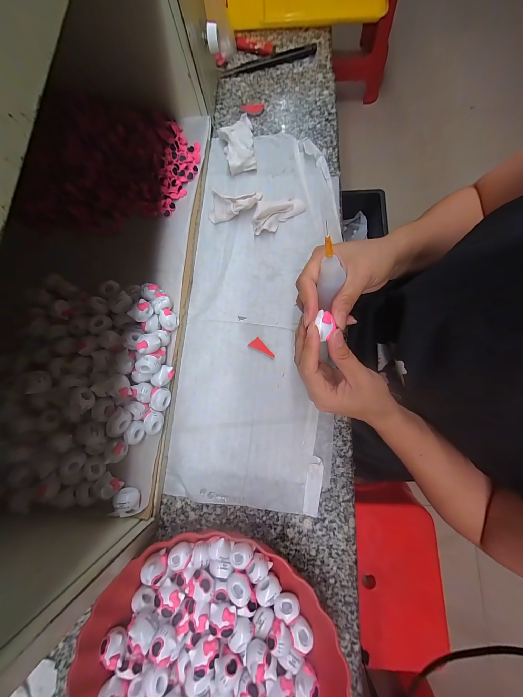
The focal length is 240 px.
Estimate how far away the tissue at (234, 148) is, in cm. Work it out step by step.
Opposite edges: (239, 119), (255, 169)
Actual size ≈ 7.9 cm
Size in the image = √((255 - 239)² + (169 - 119)²) = 52 px
Distance from the camera = focal length × actual size / size in the image = 240 × 7.9 / 52 = 36.5 cm
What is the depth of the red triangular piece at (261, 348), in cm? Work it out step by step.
Opposite edges: (254, 338), (273, 358)
Actual size ≈ 3.5 cm
Size in the image = √((273 - 254)² + (358 - 338)²) = 28 px
Distance from the camera = focal length × actual size / size in the image = 240 × 3.5 / 28 = 30.0 cm
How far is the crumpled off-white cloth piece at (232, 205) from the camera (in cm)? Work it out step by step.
Opposite edges: (212, 195), (262, 197)
Actual size ≈ 7.0 cm
Size in the image = √((262 - 212)² + (197 - 195)²) = 50 px
Distance from the camera = focal length × actual size / size in the image = 240 × 7.0 / 50 = 33.6 cm
